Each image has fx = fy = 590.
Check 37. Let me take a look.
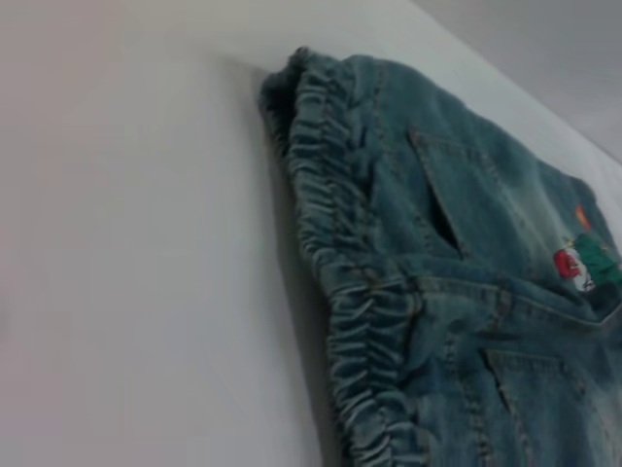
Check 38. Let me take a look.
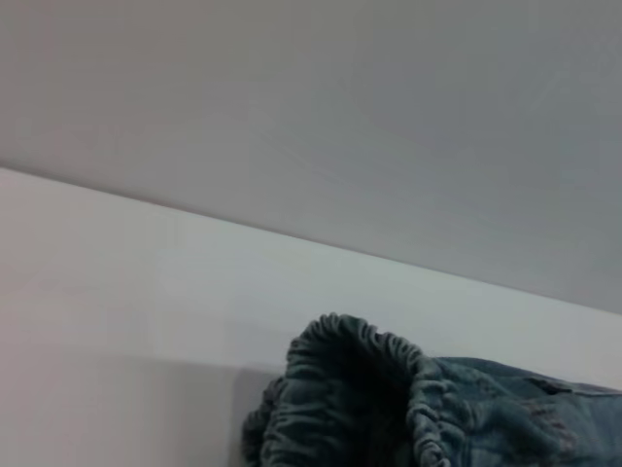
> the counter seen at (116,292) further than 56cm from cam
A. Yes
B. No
B
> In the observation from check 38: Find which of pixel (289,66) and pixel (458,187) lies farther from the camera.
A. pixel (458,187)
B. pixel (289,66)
A
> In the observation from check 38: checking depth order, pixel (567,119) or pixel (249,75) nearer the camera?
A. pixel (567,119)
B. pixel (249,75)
B
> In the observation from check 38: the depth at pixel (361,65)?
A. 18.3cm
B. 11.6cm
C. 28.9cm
C
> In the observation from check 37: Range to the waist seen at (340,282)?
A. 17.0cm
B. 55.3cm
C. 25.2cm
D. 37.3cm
C
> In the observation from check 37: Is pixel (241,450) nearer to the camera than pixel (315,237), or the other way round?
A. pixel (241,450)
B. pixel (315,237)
A
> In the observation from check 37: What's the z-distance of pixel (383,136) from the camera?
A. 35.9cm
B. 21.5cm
A
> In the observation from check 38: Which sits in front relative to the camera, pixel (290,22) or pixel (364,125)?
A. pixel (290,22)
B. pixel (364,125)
A
